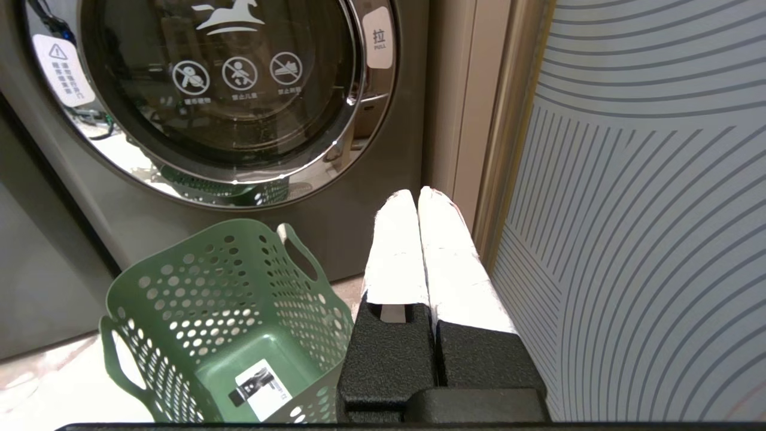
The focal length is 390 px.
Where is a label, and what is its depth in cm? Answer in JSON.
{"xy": [57, 57], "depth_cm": 52.8}
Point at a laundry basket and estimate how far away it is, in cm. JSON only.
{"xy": [232, 327], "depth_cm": 82.4}
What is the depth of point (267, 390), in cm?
77.5
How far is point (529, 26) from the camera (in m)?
0.28
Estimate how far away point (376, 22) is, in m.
0.62
